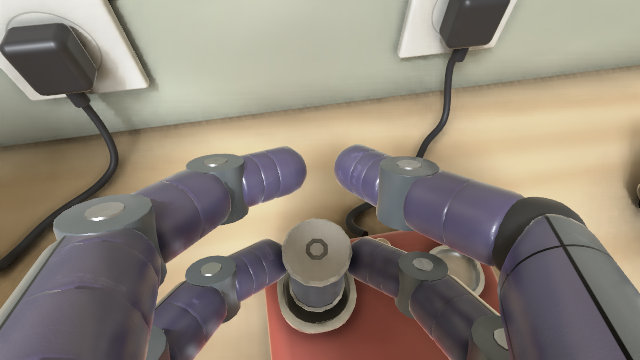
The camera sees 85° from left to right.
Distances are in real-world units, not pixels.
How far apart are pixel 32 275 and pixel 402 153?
0.27m

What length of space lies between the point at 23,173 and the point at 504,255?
13.88 inches

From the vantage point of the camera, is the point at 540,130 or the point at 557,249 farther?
the point at 540,130

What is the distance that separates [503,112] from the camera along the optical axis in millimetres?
329

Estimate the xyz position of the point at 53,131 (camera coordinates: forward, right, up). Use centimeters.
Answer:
(29.6, -22.4, 4.1)

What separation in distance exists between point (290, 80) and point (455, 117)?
0.15 meters

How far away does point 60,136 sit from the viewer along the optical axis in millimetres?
302

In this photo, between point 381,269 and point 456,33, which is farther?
point 456,33

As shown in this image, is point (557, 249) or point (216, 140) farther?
point (216, 140)

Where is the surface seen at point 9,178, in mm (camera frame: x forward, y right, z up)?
(286, -252, 1)

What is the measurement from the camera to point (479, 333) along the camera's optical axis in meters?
0.11

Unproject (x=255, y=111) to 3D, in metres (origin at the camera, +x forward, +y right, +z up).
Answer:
(0.319, -0.058, 0.062)

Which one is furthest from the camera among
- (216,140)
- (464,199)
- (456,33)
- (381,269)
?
(216,140)

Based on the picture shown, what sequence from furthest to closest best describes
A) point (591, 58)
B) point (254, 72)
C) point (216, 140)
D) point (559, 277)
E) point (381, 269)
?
1. point (591, 58)
2. point (216, 140)
3. point (254, 72)
4. point (381, 269)
5. point (559, 277)

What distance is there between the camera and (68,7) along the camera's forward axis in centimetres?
20.8

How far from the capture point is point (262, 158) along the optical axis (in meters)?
0.13

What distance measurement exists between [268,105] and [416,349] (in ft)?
0.74

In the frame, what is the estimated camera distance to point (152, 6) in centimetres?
22.5

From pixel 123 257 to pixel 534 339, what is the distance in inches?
2.94

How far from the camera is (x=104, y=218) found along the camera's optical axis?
0.268ft

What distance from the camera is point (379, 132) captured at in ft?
1.03

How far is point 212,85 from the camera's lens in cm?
28.6

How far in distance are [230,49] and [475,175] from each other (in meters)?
0.22
